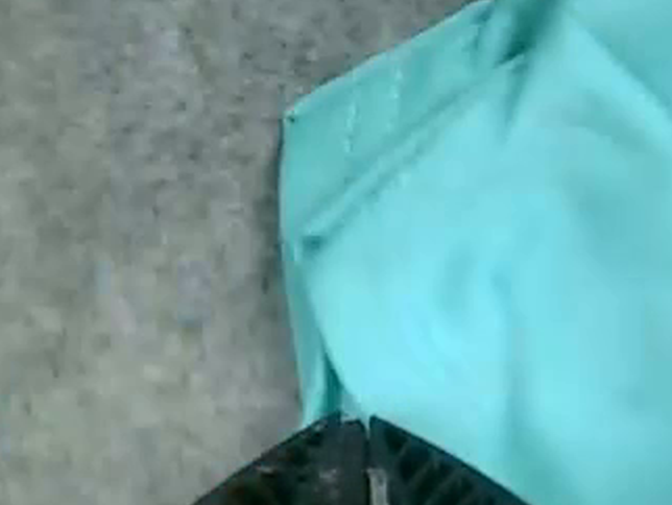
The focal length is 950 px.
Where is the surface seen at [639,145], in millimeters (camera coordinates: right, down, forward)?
(44, -16, 134)

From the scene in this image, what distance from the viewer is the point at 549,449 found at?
14.9 centimetres

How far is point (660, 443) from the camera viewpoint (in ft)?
0.490

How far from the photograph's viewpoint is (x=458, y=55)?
136 mm

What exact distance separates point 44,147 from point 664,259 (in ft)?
0.301

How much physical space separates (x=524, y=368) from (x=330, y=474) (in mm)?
41

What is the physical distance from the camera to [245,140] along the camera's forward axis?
0.462 feet

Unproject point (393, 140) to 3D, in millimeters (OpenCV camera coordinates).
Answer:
(8, -16, 138)

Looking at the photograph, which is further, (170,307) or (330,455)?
(170,307)

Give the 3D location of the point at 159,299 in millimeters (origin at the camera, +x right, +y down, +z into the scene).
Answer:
(-27, 7, 150)

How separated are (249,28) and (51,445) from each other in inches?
2.94

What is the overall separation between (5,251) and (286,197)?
0.140 ft

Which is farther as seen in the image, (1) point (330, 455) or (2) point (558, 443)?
(2) point (558, 443)

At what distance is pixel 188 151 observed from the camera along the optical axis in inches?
5.56

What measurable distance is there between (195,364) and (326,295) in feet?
0.088

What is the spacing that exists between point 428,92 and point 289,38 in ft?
0.068

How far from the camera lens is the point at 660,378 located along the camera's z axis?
146 millimetres

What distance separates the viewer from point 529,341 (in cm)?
14.4

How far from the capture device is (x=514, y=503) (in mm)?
109

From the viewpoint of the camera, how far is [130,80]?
0.138 metres
